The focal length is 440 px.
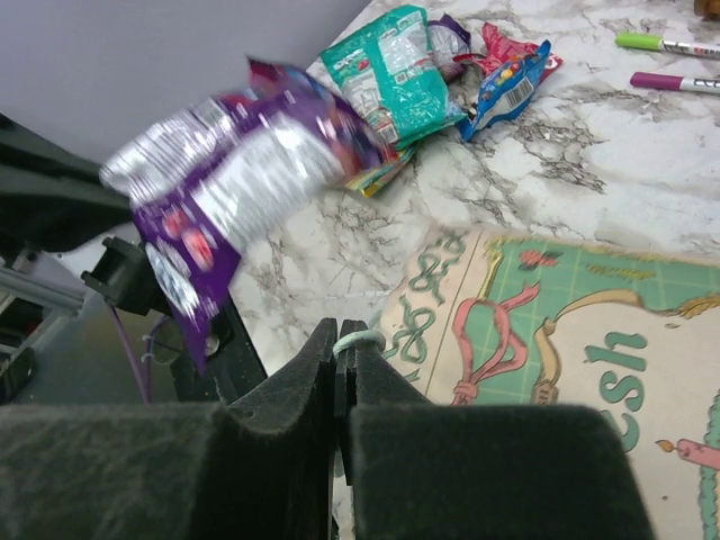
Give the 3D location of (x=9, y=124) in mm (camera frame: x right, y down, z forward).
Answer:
(-188, -79, 234)

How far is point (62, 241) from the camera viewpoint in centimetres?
26.4

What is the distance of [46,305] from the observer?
78.8 centimetres

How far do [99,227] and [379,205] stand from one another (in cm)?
32.7

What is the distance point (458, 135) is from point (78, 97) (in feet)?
1.846

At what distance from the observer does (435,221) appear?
47.5cm

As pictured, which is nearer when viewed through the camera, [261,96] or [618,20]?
[261,96]

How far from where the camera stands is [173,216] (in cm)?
20.2

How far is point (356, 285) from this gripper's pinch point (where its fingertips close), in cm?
34.8

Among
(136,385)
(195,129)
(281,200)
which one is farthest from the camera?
(136,385)

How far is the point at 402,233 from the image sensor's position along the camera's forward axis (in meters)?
0.493

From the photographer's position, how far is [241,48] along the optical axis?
71.7cm

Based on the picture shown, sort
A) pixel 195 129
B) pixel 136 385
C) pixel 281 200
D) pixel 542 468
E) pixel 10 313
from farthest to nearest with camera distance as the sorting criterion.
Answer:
pixel 10 313
pixel 136 385
pixel 195 129
pixel 281 200
pixel 542 468

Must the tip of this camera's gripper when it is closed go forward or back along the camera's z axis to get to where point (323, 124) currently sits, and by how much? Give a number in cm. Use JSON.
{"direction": "forward", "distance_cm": 7.0}

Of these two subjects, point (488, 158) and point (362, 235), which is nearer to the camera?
point (488, 158)

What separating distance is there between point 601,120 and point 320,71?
469mm

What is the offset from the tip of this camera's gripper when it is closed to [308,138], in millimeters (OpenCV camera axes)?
(-19, -81, 61)

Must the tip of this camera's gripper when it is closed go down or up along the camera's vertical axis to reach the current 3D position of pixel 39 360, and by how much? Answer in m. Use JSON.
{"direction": "down", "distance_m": 0.148}

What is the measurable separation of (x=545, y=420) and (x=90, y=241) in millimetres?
298

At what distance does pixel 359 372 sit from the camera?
0.095 meters

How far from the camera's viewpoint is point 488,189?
457 millimetres

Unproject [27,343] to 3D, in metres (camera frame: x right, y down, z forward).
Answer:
(-0.676, 0.145, 0.885)

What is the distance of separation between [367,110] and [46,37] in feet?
1.515

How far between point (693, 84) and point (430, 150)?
252mm

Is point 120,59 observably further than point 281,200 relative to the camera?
Yes

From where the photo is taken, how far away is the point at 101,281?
1.653 feet

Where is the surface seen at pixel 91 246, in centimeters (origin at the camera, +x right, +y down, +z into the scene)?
(-31.0, -2.9, 50.4)
